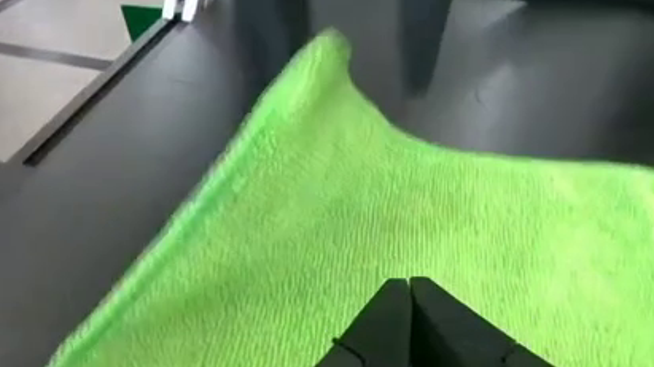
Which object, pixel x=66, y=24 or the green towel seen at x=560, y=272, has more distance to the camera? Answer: The more distant is pixel x=66, y=24.
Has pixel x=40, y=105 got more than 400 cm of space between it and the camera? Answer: No.
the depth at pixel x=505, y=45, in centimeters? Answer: 27.3 cm, roughly.
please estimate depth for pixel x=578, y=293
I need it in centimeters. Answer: I'd estimate 15.5 cm.
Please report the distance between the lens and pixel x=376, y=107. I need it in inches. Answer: Maybe 9.0 in.
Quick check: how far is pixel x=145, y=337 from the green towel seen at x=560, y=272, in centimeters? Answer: It comes to 12.7 cm.
